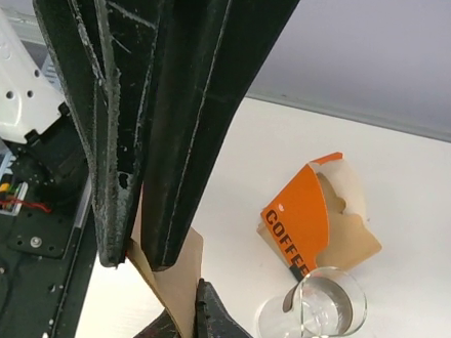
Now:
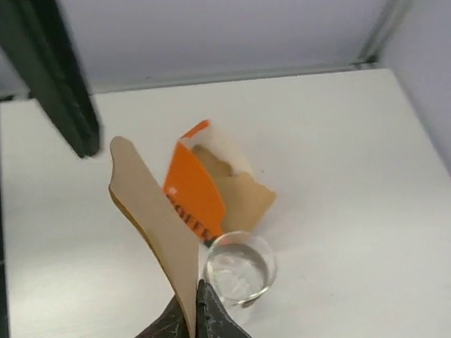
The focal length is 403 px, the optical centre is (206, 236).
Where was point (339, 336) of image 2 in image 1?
out of view
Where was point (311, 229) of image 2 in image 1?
[398, 294]
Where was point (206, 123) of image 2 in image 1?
[339, 156]
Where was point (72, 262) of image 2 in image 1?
hidden
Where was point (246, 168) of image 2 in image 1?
[360, 211]
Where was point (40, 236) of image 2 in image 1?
hidden
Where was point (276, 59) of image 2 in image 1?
[415, 117]
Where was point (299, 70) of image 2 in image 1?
[435, 134]
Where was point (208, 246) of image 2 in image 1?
[293, 272]
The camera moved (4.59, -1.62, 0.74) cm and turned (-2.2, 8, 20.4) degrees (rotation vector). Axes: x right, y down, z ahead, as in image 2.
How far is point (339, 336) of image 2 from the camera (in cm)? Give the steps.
Same point in image 1: out of view, so can't triangulate
Depth by eye ≈ 53.0 cm
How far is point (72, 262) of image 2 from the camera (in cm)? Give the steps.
Same point in image 1: hidden, so can't triangulate
Depth by eye ≈ 52.5 cm
